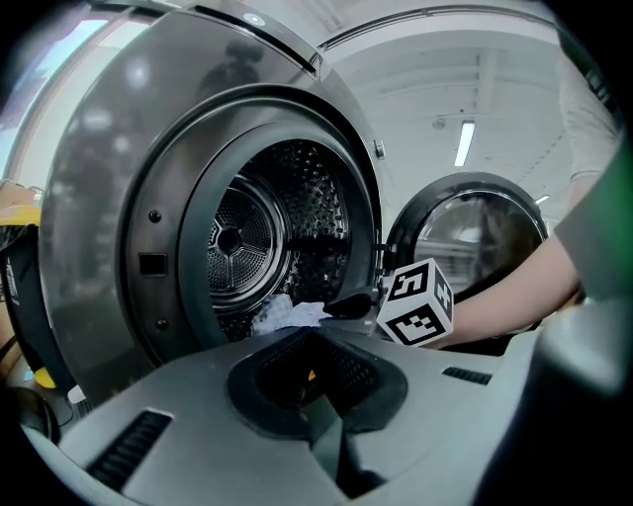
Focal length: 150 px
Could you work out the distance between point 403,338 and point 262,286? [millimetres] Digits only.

556

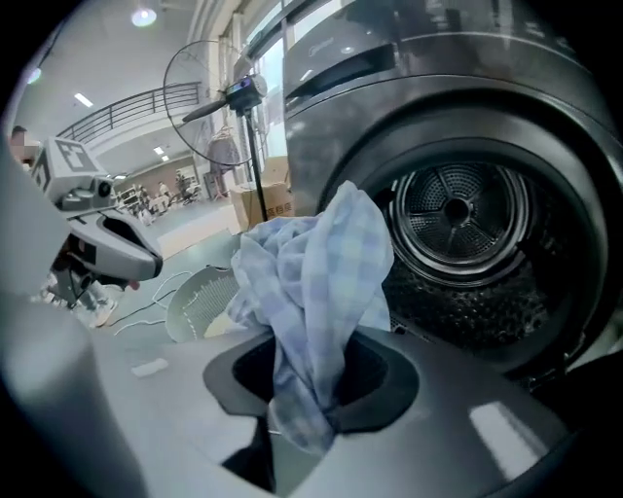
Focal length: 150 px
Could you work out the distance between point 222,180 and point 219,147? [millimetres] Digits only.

890

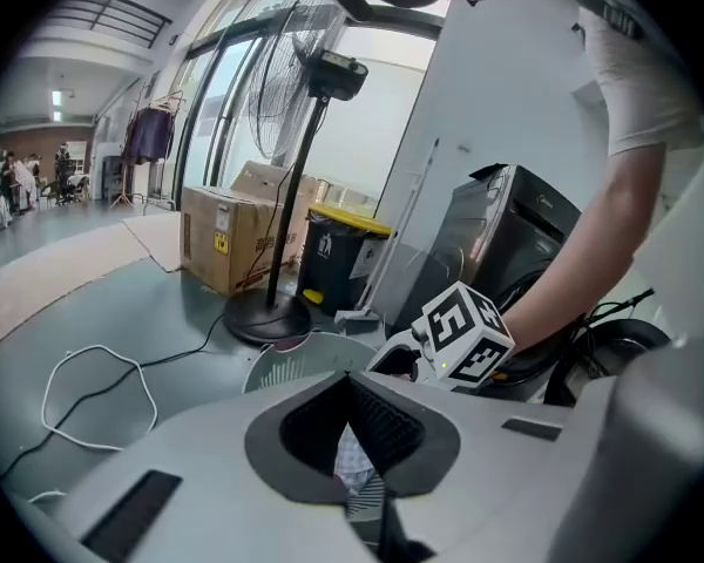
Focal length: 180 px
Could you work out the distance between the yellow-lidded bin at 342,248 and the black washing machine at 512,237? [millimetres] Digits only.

620

